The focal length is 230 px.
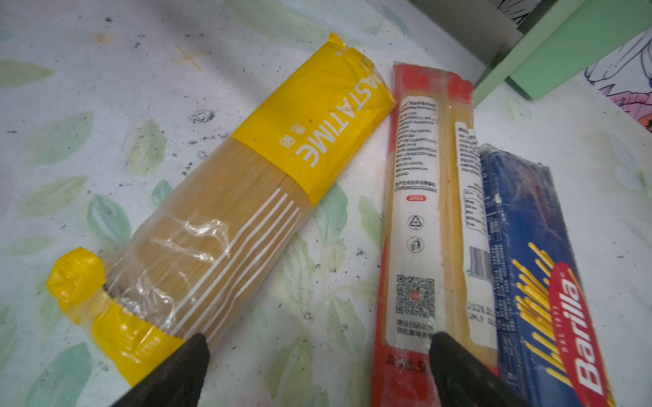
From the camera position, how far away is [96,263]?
0.115 metres

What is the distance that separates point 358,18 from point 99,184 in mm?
303

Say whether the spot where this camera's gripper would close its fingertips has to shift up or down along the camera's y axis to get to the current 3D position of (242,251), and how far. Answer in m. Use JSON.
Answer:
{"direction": "up", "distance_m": 0.031}

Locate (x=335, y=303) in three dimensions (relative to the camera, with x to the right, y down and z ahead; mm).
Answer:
(11, 58, 159)

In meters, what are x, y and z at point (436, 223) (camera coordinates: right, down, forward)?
(0.082, 0.006, 0.160)

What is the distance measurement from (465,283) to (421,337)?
0.044 metres

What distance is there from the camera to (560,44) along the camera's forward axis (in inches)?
9.44

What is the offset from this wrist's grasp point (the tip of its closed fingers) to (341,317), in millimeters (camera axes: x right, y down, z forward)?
(17, 16, 63)

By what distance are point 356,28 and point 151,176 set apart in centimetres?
26.0

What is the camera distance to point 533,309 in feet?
0.494

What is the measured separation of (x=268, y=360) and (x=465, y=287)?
0.432 ft

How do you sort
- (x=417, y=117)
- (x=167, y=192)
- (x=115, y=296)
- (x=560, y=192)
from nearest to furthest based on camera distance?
(x=115, y=296)
(x=167, y=192)
(x=417, y=117)
(x=560, y=192)

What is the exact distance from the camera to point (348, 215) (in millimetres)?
183

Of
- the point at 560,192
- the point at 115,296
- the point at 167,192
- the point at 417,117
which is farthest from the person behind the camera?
the point at 560,192

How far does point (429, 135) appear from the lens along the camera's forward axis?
187 millimetres

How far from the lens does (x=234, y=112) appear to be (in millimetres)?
191

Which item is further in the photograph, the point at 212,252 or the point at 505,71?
the point at 505,71

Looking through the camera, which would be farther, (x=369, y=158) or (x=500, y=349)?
(x=369, y=158)

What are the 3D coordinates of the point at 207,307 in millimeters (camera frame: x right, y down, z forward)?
(-55, 42, 112)

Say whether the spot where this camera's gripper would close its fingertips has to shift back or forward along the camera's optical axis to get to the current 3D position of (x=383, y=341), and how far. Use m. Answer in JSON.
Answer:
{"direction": "forward", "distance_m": 0.048}

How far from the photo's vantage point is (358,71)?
0.199 meters

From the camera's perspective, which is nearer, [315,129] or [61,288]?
[61,288]

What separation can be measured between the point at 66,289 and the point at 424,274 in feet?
0.638

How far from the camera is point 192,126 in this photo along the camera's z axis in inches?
7.03

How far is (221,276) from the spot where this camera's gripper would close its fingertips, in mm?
58

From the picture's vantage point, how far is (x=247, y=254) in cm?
12.7

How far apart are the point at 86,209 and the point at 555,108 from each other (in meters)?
0.505
